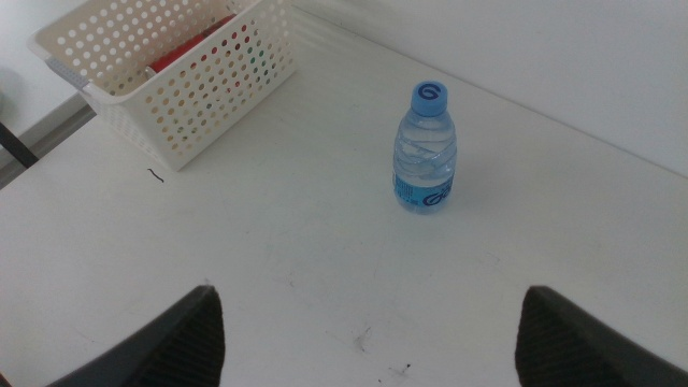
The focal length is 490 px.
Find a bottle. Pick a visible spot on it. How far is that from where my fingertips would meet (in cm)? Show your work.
Where the fingertips would meet: at (371, 321), depth ≈ 11.9 cm
Bottle: at (426, 134), depth ≈ 46.5 cm
Forward = object depth − fingertip depth = 46.5 − 11.9 = 34.6 cm
Right of the fingertips ≈ 7.2 cm
Down from the fingertips ≈ -8.7 cm
Distance = √(forward² + right² + down²) = √(34.6² + 7.2² + (-8.7)²) = 36.4 cm
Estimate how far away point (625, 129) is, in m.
0.558
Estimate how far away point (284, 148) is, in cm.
62.5
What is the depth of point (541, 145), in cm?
59.2
